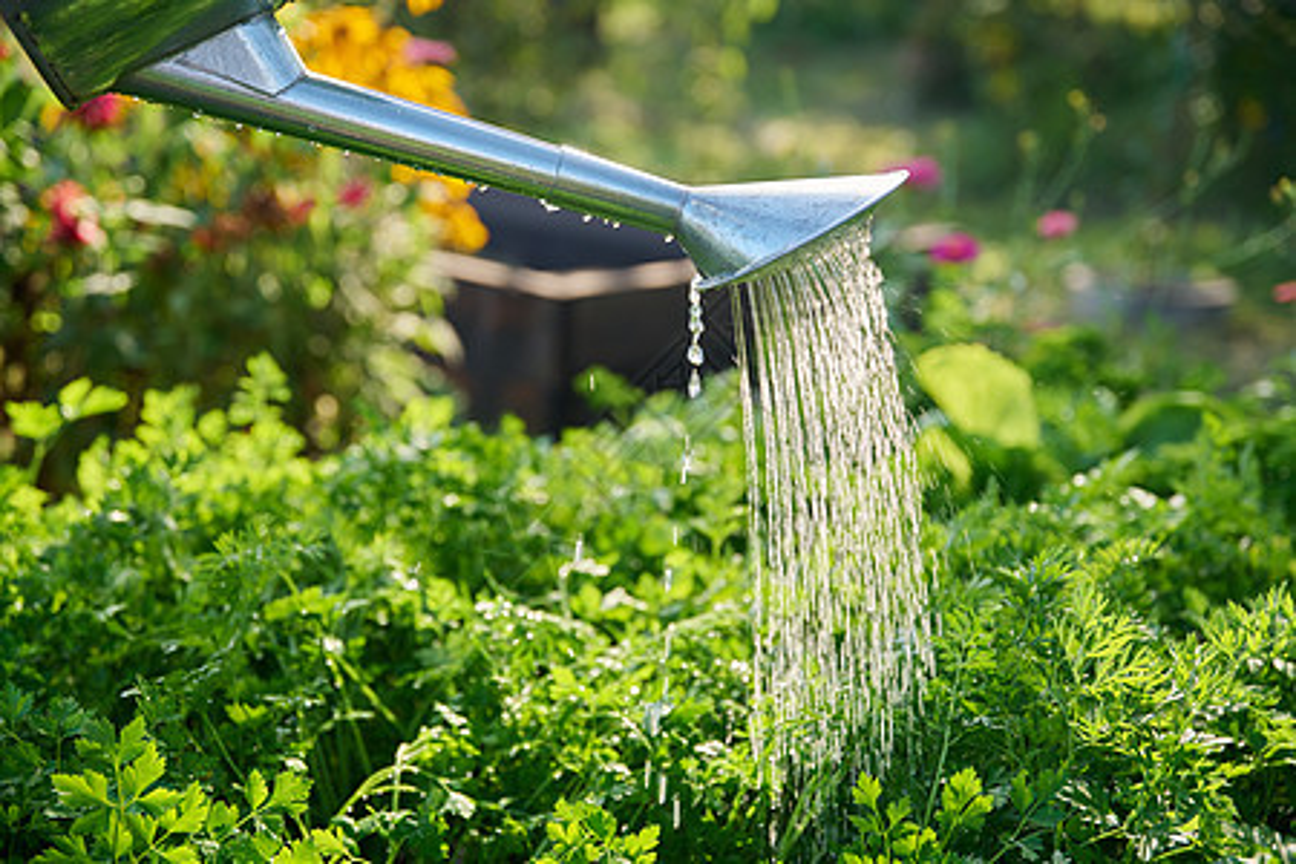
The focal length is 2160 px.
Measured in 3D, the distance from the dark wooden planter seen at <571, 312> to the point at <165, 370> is 2.3ft.
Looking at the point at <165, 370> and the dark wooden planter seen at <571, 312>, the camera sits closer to the point at <165, 370>.
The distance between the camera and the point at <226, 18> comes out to 5.1ft.
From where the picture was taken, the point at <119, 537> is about 6.2ft away.
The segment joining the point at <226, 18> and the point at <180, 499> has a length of 1.7ft.
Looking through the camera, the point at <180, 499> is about 6.3ft away.
